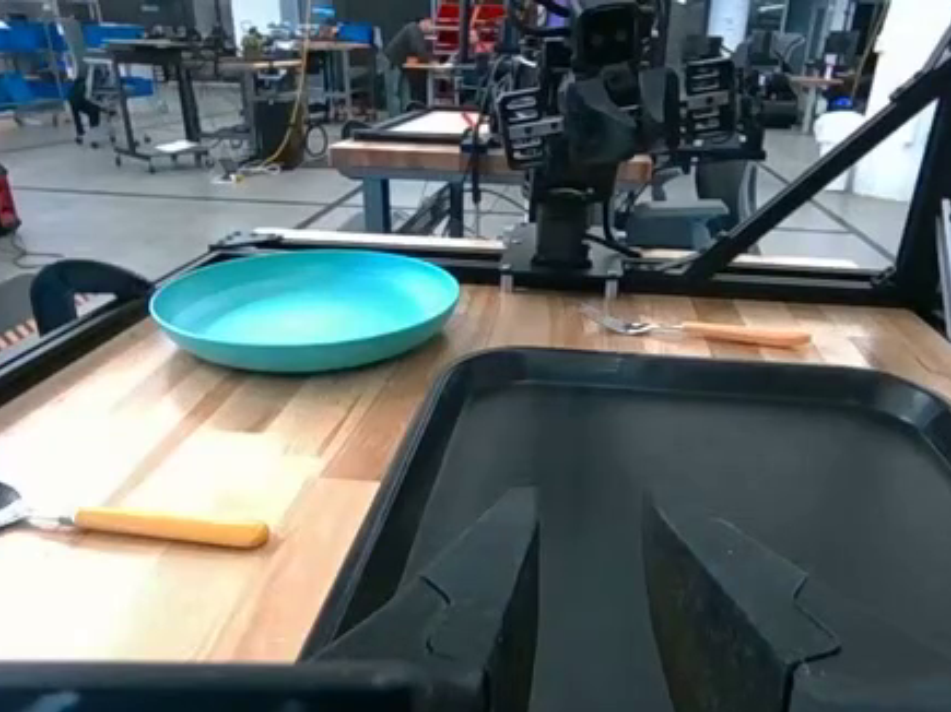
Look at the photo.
The lateral move that lines the hand up with the light orange handle at (x=138, y=523) is 214 mm left.
The side of the gripper that the tray at (x=842, y=494) is on is the right.
Judging by the wrist camera, the tool tip reaches alignment with the light orange handle at (x=138, y=523) by moving down.
